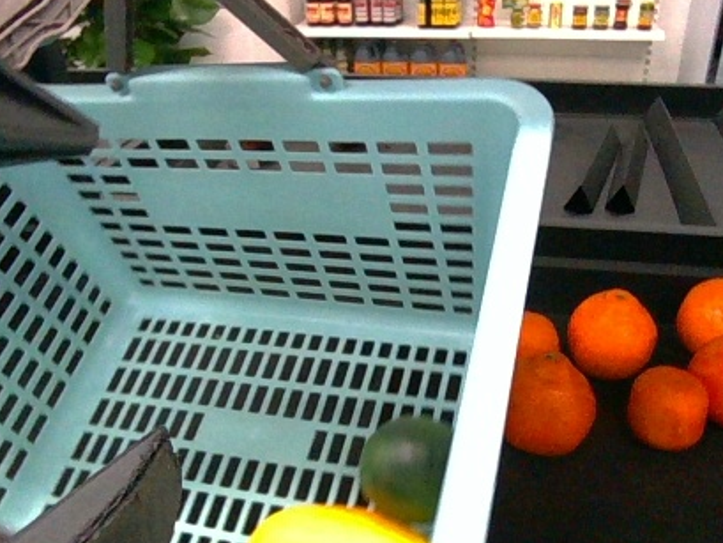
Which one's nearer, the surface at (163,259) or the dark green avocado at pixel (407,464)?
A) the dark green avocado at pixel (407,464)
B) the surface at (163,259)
A) the dark green avocado at pixel (407,464)
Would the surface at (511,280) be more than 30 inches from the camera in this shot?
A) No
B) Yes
A) No
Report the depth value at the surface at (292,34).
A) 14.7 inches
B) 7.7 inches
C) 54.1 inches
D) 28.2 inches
A) 14.7 inches
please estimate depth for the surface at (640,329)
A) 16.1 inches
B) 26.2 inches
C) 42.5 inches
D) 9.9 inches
B) 26.2 inches
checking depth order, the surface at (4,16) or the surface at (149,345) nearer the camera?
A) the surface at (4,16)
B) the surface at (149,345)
A) the surface at (4,16)
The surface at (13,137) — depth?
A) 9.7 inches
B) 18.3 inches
A) 9.7 inches
